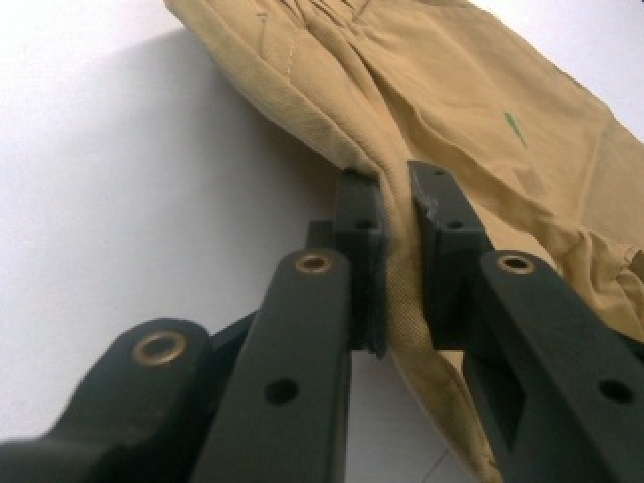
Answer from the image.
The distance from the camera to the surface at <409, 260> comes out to 0.099 m.
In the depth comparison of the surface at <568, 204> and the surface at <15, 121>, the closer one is the surface at <15, 121>.
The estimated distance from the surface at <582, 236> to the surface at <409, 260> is 0.162 m.
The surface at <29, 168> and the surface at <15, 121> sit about 0.023 m from each other.
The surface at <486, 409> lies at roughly 0.077 m from the camera.
